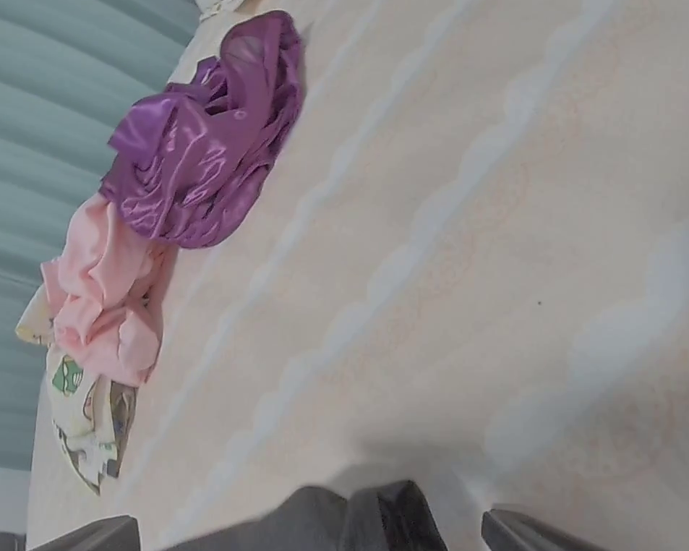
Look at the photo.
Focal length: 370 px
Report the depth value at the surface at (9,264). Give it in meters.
1.280 m.

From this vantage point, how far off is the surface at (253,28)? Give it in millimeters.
Its depth is about 260 mm.

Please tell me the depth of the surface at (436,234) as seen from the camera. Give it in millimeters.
Its depth is about 138 mm.

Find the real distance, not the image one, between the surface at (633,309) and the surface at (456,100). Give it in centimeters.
It's about 11.1 cm.

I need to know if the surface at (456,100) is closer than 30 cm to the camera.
yes

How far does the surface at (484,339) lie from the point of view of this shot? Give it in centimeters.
It's about 11.1 cm away.

